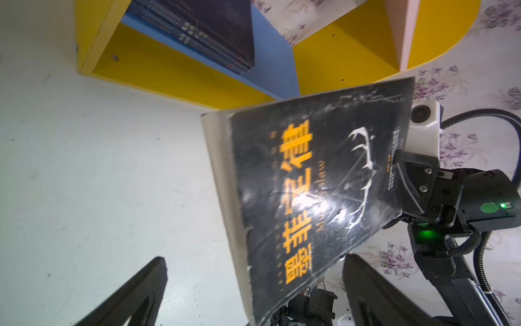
Operator: From the wrist camera's view, if the gripper slides right, is it moving away from or toward the top navy book at x=223, y=17?
Robot: away from
Operator: Which side of the gripper, left or right, faces away from the top navy book at x=223, y=17 in the camera image?
Robot: right
